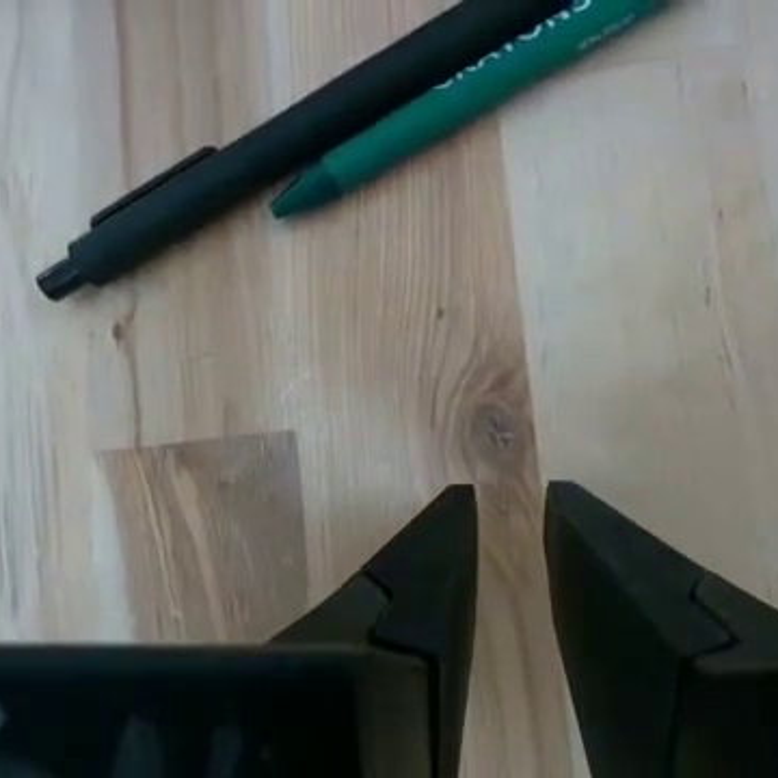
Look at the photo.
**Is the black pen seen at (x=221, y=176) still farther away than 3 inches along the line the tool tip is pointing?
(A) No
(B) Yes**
A

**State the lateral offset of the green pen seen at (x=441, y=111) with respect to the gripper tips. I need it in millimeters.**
left: 12 millimeters

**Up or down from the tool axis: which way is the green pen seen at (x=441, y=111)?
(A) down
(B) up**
B

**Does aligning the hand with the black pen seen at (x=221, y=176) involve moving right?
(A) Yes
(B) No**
B

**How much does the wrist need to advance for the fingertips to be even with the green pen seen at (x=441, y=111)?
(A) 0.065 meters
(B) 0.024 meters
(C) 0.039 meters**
C

